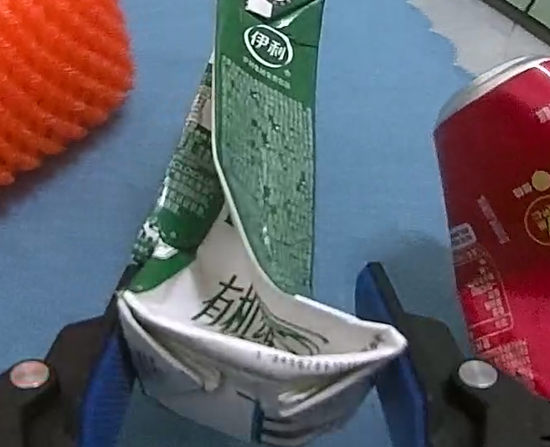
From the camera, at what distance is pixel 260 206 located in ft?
0.36

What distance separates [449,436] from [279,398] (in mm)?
33

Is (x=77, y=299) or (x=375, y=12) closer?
(x=77, y=299)

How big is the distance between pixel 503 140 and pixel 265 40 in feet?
0.26

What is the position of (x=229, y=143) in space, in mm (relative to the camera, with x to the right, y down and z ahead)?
(-10, -17, 111)

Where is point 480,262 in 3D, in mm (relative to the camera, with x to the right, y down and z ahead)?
(69, 15, 165)

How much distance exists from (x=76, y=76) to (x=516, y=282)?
167 mm

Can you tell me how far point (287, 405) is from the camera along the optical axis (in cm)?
9.2

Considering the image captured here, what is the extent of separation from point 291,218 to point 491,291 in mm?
86

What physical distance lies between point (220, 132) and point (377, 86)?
7.34 inches

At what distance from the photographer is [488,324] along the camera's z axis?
0.16m

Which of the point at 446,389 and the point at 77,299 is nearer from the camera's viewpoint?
the point at 446,389

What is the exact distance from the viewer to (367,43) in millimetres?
298

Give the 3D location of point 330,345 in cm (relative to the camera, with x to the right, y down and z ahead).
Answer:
(1.0, 2.3, 9.3)

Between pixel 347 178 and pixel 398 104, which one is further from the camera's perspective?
pixel 398 104

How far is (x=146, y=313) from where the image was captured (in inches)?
3.57

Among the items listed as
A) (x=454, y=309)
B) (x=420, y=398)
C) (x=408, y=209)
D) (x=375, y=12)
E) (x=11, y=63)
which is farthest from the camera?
(x=375, y=12)

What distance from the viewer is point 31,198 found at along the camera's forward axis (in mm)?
174

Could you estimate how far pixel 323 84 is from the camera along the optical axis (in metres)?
0.26

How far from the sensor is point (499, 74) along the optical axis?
5.79 inches

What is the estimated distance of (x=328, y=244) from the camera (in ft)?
0.66

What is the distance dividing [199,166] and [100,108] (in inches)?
3.78

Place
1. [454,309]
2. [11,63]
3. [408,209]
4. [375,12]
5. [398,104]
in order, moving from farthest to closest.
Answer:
[375,12]
[398,104]
[408,209]
[454,309]
[11,63]
